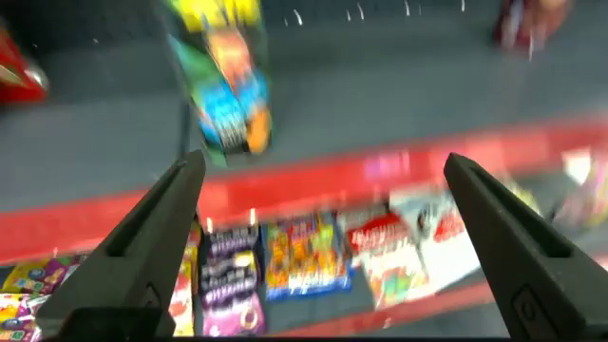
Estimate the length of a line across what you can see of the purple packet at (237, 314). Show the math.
Real span ≈ 10.5 cm
Edges: (203, 317), (262, 313)
Span in the image = √((262 − 203)² + (317 − 313)²) = 59 px
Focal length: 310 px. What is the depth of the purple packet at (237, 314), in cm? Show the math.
Distance from the camera = focal length × real span / span in the image = 310 × 10.5 / 59 = 55.2 cm
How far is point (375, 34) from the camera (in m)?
0.437
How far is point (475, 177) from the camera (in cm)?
11.0
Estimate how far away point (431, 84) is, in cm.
34.2
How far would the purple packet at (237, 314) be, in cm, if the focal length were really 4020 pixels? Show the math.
Distance from the camera = focal length × real span / span in the image = 4020 × 10.5 / 59 = 715.4 cm
